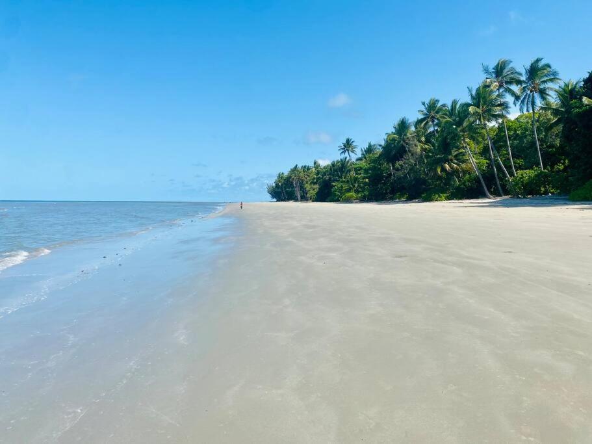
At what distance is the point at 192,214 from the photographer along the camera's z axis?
167 feet

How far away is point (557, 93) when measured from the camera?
33.7 m

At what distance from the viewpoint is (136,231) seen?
70.8ft

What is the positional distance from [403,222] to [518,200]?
2036cm

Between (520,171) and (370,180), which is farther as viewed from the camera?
(370,180)

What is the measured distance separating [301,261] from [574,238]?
7.60 m

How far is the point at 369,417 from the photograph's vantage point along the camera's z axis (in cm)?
233

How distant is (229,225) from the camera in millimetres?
22844

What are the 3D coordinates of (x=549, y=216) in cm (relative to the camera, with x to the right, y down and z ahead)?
(1215, -28, 1609)

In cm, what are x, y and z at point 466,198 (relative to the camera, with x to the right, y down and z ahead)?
(2163, -297, 4266)

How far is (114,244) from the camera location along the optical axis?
14.8 metres

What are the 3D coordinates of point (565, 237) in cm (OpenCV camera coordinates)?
(755, 44, 942)

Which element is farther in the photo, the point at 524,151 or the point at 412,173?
the point at 412,173

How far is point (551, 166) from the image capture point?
3772 centimetres

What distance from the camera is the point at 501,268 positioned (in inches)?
251

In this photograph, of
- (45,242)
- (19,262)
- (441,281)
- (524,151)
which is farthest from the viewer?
(524,151)

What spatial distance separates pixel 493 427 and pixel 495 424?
4 cm

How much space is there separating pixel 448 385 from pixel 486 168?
153ft

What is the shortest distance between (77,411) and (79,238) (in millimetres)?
18242

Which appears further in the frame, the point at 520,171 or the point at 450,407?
the point at 520,171

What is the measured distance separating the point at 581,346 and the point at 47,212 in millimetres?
74492

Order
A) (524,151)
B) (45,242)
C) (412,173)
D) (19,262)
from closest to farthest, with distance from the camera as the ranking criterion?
(19,262)
(45,242)
(524,151)
(412,173)

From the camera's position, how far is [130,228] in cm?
2453
